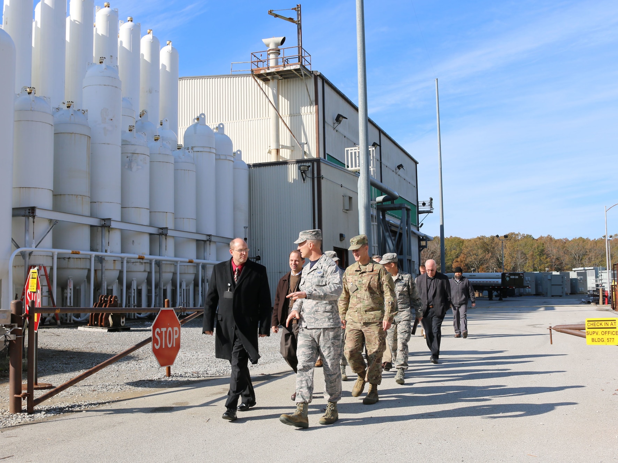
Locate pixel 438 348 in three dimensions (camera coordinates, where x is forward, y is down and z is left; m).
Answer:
(9.98, 2.08, -2.30)

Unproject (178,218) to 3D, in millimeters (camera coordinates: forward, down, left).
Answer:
(22890, -526, 5337)

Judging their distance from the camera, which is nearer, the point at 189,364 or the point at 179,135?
the point at 189,364

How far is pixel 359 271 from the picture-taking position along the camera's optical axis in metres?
7.10

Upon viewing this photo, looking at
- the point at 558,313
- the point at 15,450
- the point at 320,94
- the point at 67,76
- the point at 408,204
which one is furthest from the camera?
the point at 408,204

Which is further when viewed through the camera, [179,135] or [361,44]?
[179,135]

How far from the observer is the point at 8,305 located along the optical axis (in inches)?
618

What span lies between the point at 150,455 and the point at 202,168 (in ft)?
65.9

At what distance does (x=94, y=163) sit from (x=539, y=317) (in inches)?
735

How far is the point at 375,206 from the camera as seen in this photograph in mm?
25622

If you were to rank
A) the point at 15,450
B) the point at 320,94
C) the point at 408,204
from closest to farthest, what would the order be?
the point at 15,450 < the point at 320,94 < the point at 408,204

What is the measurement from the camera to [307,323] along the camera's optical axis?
19.3 ft

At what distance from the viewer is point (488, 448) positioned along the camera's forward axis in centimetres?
490

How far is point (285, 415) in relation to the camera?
5576mm

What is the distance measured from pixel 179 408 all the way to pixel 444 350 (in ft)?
24.2

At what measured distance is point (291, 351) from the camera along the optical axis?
281 inches

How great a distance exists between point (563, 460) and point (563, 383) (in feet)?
12.2

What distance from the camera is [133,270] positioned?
2016 centimetres

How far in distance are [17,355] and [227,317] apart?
2.22 m

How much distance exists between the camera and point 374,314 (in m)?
6.77

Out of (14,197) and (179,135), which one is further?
(179,135)

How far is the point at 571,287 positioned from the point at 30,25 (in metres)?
62.3

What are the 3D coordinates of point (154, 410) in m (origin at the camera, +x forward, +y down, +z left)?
(6.45, 2.06, 1.78)
